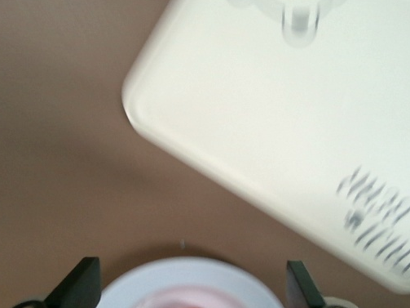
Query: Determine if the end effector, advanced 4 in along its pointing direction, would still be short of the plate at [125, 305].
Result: Yes.
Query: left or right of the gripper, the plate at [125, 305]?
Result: Left for the plate at [125, 305].
